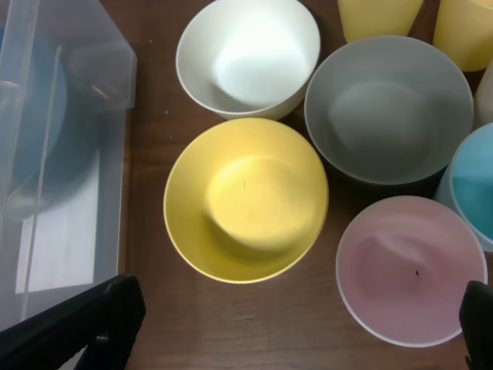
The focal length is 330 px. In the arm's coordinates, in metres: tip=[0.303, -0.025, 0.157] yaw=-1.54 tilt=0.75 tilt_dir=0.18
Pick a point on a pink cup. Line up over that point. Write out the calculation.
Pink cup: at (410, 257)
Where the gripper would land: (326, 296)
Offset right in the image ≈ 0.063 m
Offset up in the image ≈ 0.027 m
Image right, in the arm's axes = (cos(yaw), sin(yaw)) = (cos(-1.54), sin(-1.54)) = (0.031, -1.000)
Image up, in the arm's axes = (-sin(yaw), cos(yaw)) = (1.000, 0.031)
Move = offset right × image right + offset up × image up = 0.063 × (0.031, -1.000) + 0.027 × (1.000, 0.031) = (0.029, -0.062) m
New position = tip + move = (0.303, -0.025) + (0.029, -0.062) = (0.332, -0.087) m
Distance to move = √(0.029² + (-0.062)²) = 0.068 m
Lined up already (within 0.02 m)? 0.068 ≥ 0.02, so no
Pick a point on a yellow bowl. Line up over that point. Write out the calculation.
Yellow bowl: at (245, 199)
Where the gripper would land: (326, 296)
Offset right in the image ≈ -0.066 m
Offset up in the image ≈ 0.075 m
Image right, in the arm's axes = (cos(yaw), sin(yaw)) = (cos(-1.54), sin(-1.54)) = (0.031, -1.000)
Image up, in the arm's axes = (-sin(yaw), cos(yaw)) = (1.000, 0.031)
Move = offset right × image right + offset up × image up = -0.066 × (0.031, -1.000) + 0.075 × (1.000, 0.031) = (0.073, 0.068) m
New position = tip + move = (0.303, -0.025) + (0.073, 0.068) = (0.376, 0.043) m
Distance to move = √(0.073² + 0.068²) = 0.100 m
Lined up already (within 0.02 m)? 0.100 ≥ 0.02, so no
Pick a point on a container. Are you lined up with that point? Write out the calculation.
Container: at (51, 102)
Where the gripper would land: (326, 296)
Offset right in the image ≈ -0.164 m
Offset up in the image ≈ 0.114 m
Image right, in the arm's axes = (cos(yaw), sin(yaw)) = (cos(-1.54), sin(-1.54)) = (0.031, -1.000)
Image up, in the arm's axes = (-sin(yaw), cos(yaw)) = (1.000, 0.031)
Move = offset right × image right + offset up × image up = -0.164 × (0.031, -1.000) + 0.114 × (1.000, 0.031) = (0.109, 0.168) m
New position = tip + move = (0.303, -0.025) + (0.109, 0.168) = (0.412, 0.143) m
Distance to move = √(0.109² + 0.168²) = 0.200 m
Lined up (within 0.02 m)? 0.200 ≥ 0.02, so no
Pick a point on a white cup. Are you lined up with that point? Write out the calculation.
White cup: at (249, 50)
Where the gripper would land: (326, 296)
Offset right in the image ≈ -0.068 m
Offset up in the image ≈ 0.220 m
Image right, in the arm's axes = (cos(yaw), sin(yaw)) = (cos(-1.54), sin(-1.54)) = (0.031, -1.000)
Image up, in the arm's axes = (-sin(yaw), cos(yaw)) = (1.000, 0.031)
Move = offset right × image right + offset up × image up = -0.068 × (0.031, -1.000) + 0.220 × (1.000, 0.031) = (0.218, 0.075) m
New position = tip + move = (0.303, -0.025) + (0.218, 0.075) = (0.521, 0.050) m
Distance to move = √(0.218² + 0.075²) = 0.231 m
Lined up (within 0.02 m)? 0.231 ≥ 0.02, so no
